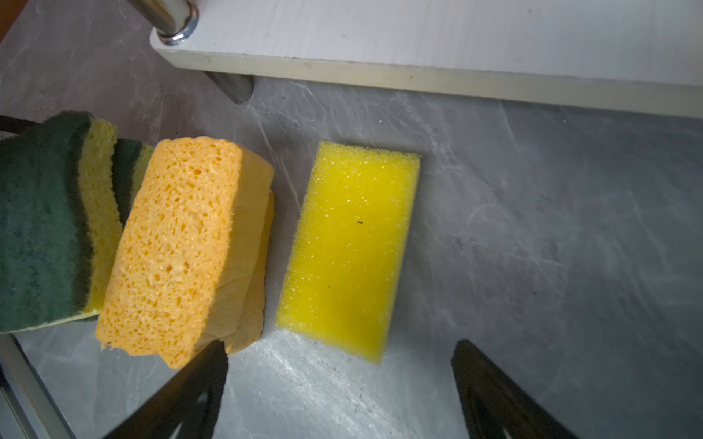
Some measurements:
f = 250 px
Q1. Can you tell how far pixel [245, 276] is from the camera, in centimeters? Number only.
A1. 14.2

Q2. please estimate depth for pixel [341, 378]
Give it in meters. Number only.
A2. 0.157

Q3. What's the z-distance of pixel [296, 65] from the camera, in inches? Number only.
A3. 5.3

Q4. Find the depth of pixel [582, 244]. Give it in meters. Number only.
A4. 0.140

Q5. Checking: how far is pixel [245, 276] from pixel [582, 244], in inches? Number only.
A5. 7.6

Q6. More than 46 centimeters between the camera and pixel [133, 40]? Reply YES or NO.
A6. NO.

